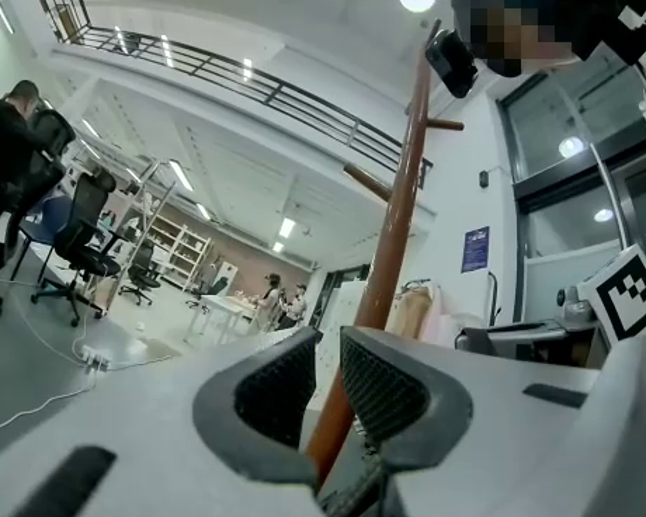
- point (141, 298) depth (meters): 3.5
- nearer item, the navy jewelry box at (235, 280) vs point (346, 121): No navy jewelry box in view
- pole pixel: (389, 245)
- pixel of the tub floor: Not in view
